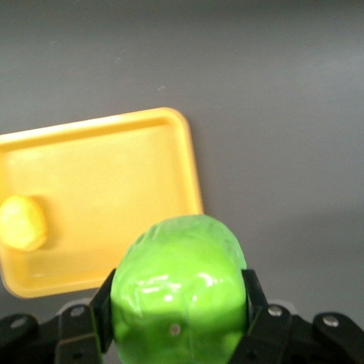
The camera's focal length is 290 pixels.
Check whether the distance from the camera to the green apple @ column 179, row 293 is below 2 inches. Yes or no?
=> no
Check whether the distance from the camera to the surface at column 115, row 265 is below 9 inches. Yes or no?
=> no
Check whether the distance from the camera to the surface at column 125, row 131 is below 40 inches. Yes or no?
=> yes
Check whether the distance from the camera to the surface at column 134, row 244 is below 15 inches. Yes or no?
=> yes
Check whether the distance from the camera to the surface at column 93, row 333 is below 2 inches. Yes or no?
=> no
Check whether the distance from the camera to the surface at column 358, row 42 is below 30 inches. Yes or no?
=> yes
